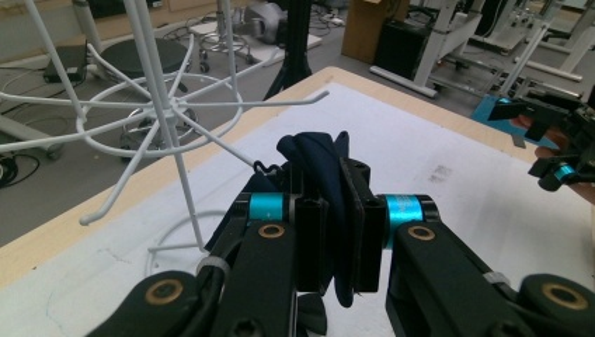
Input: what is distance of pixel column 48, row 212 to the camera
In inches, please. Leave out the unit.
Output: 44.9
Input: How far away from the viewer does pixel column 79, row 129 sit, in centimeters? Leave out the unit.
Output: 17.6
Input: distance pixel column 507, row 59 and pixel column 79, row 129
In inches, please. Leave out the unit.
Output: 125.2
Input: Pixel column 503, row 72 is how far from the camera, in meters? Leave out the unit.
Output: 2.193
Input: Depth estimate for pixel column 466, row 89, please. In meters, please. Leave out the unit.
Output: 1.996
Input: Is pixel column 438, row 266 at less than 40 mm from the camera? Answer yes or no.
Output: No.
